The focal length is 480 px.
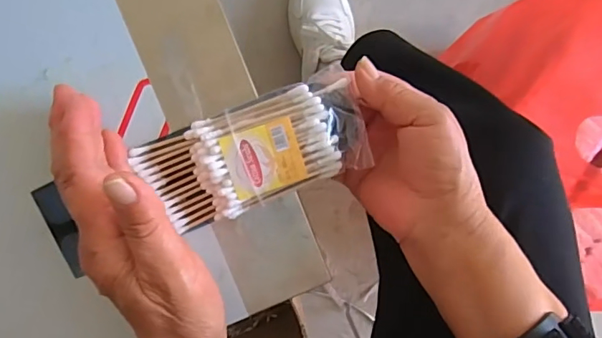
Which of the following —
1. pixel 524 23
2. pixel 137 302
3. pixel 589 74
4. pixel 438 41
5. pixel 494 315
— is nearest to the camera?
pixel 137 302

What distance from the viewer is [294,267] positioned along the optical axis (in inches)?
12.05

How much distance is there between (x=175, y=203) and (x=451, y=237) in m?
0.164

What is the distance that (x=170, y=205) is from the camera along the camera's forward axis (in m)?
0.291

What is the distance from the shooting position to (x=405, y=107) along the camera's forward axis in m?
0.273

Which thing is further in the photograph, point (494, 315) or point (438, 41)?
point (438, 41)

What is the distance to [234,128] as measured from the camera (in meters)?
0.281

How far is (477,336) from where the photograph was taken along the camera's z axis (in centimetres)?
26.1

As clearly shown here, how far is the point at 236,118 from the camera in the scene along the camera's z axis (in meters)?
0.283

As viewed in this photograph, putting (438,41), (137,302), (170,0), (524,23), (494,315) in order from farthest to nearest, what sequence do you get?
(438,41) → (524,23) → (170,0) → (494,315) → (137,302)

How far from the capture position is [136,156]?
289 mm

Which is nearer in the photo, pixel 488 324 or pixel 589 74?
pixel 488 324

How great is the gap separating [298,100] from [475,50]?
414 mm

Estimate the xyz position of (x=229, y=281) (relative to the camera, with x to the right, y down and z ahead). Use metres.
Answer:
(-0.045, 0.071, 0.303)

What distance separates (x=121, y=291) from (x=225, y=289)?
0.089 metres

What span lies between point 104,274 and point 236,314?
10.4cm

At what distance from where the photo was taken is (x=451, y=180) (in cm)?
26.3

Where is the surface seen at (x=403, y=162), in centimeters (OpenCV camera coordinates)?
(6.0, -0.4, 28.0)

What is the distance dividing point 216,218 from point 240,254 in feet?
0.093

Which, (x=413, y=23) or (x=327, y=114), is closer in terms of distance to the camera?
(x=327, y=114)

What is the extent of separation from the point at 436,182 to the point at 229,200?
0.392ft

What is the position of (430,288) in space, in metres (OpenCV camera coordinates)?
(0.076, 0.070, 0.282)

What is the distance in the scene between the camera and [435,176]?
0.266 meters
